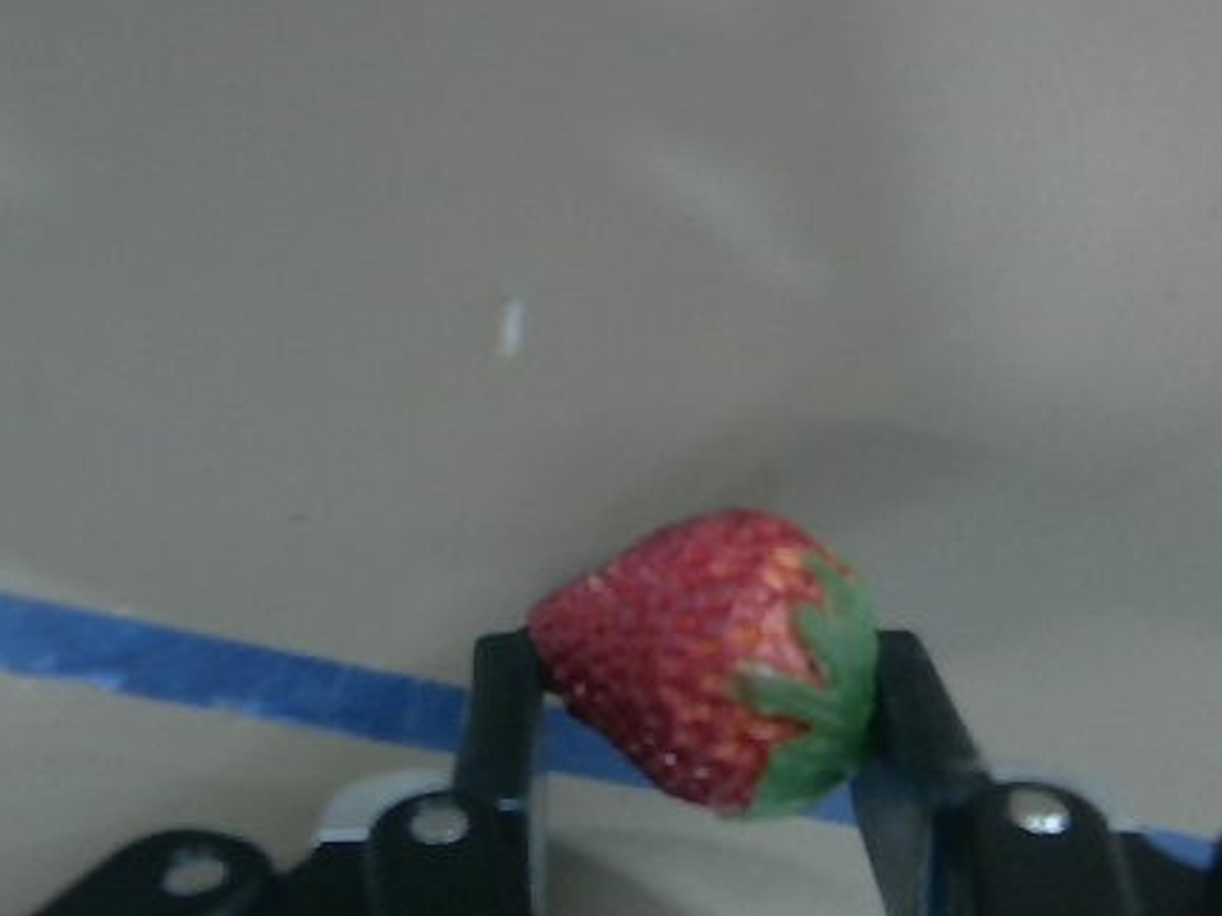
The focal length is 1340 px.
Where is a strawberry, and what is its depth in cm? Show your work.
Location: (715, 652)
Endpoints: (645, 537), (807, 807)
Apparent span = √((807 - 645)² + (807 - 537)²) = 315 px
True span ≈ 3.4 cm
Depth = focal length × true span / apparent span = 1340 × 3.4 / 315 = 14.5 cm
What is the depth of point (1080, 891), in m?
0.098
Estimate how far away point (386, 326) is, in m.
0.139
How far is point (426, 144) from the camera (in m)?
0.133
